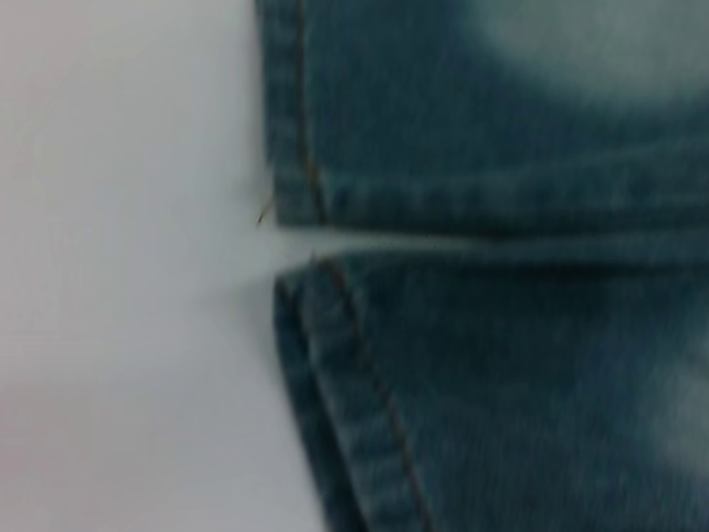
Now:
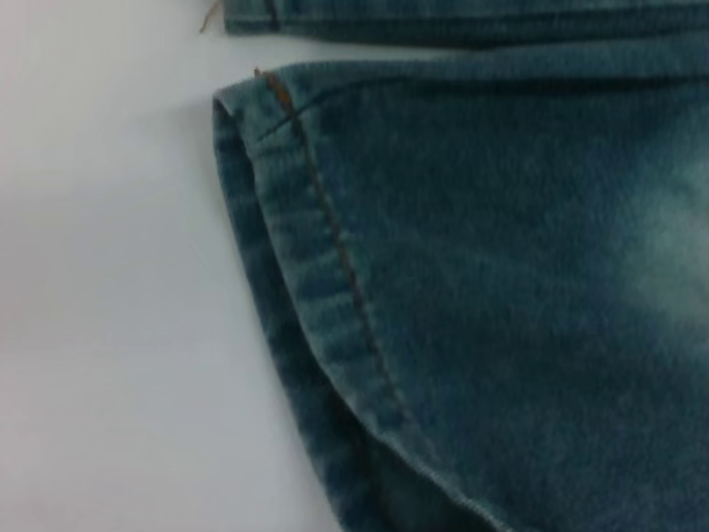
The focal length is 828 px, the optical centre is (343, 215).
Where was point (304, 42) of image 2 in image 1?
[347, 233]
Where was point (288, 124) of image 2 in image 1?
[341, 302]
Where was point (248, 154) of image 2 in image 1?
[305, 329]
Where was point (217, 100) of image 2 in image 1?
[279, 283]
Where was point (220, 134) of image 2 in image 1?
[278, 312]
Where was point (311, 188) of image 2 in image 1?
[360, 358]
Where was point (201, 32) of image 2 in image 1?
[256, 225]
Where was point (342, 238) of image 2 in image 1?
[392, 402]
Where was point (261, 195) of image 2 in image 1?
[315, 364]
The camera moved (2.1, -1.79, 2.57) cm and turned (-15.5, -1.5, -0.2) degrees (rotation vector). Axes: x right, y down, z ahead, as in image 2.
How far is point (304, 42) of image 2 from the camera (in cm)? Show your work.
Match in image 1: (347, 233)
Lens distortion: small
Without the rotation = (347, 233) rotated by (15.5, 1.5, 0.2) degrees = (370, 5)
Parallax in x = 370 - 304 = 66 px
Pixels from centre = 370 - 343 = 27 px
Depth = (focal length * move right - pixels from centre * move ahead) / parallax = (828 * 2.1 - 27 * 2.57) / 66 = (1738.8 - 69.39) / 66 = 1669.41 / 66 = 25.3 cm
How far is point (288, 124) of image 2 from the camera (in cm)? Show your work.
Match in image 1: (341, 302)
Lens distortion: small
Without the rotation = (341, 302) rotated by (15.5, 1.5, 0.2) degrees = (363, 76)
Parallax in x = 363 - 288 = 75 px
Pixels from centre = 363 - 343 = 20 px
Depth = (focal length * move right - pixels from centre * move ahead) / parallax = (828 * 2.1 - 20 * 2.57) / 75 = (1738.8 - 51.4) / 75 = 1687.4 / 75 = 22.5 cm
